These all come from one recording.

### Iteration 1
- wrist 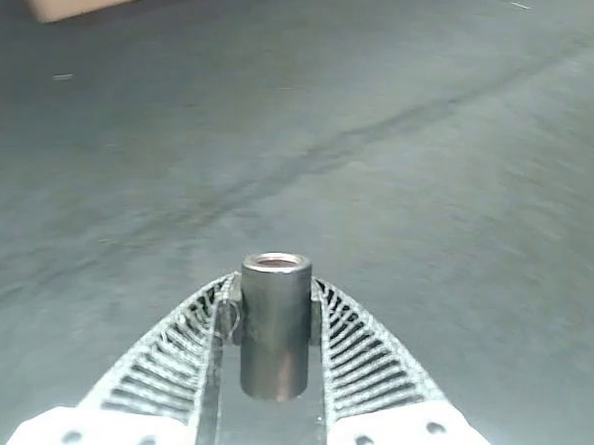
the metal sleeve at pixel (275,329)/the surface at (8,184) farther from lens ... the surface at (8,184)
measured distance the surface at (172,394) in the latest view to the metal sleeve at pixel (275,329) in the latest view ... 0.037 m

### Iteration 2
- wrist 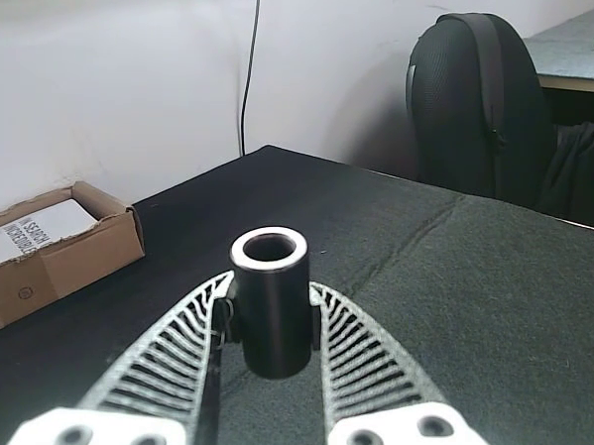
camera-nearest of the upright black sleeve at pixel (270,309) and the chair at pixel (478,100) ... the upright black sleeve
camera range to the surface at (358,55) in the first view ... 0.294 m

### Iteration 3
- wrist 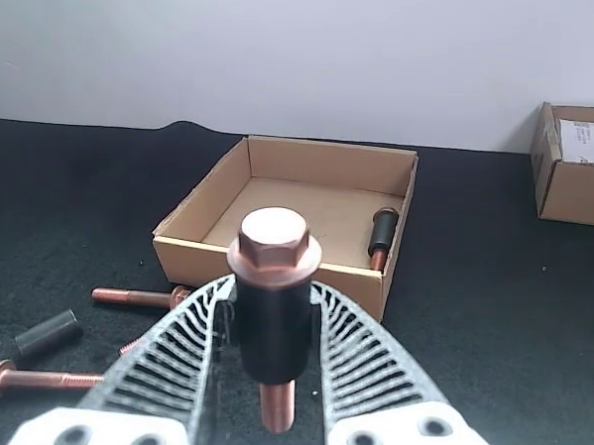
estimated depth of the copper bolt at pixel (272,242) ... 0.103 m
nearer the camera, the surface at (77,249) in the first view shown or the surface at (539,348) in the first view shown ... the surface at (539,348) in the first view shown

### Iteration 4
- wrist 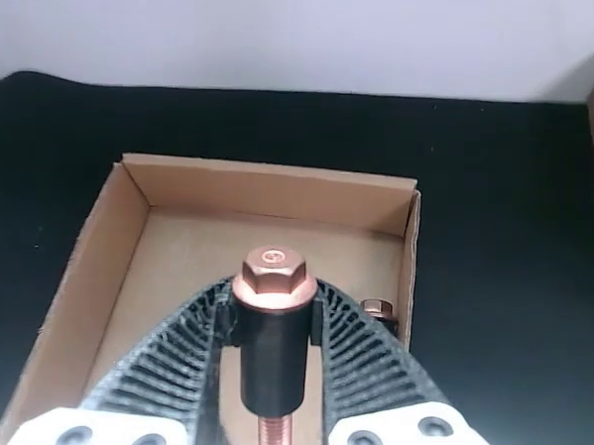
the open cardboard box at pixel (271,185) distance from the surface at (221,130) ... 0.090 m
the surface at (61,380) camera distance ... 0.213 m
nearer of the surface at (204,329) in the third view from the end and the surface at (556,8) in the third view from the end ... the surface at (204,329) in the third view from the end
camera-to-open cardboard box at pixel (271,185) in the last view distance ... 0.240 m
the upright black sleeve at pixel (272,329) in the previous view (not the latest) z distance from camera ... 0.115 m
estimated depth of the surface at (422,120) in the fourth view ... 0.289 m
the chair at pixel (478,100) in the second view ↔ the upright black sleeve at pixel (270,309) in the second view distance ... 0.696 m
